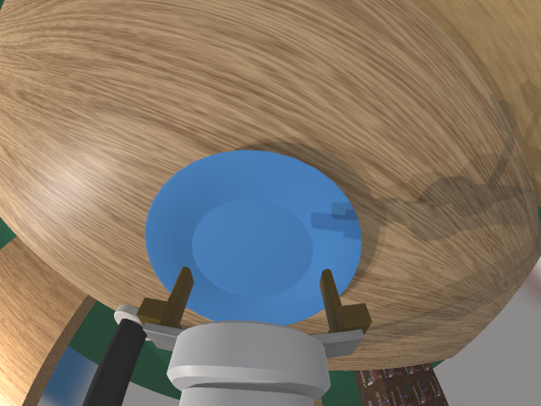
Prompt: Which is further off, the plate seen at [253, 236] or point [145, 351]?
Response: point [145, 351]

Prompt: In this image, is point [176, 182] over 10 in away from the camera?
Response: no

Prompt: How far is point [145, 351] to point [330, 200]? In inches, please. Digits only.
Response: 98.3

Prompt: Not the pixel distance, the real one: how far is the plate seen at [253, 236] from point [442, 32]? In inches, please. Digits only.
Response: 13.1

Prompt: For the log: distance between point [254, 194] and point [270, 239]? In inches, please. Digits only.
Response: 2.2

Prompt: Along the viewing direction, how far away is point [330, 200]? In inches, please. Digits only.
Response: 7.7

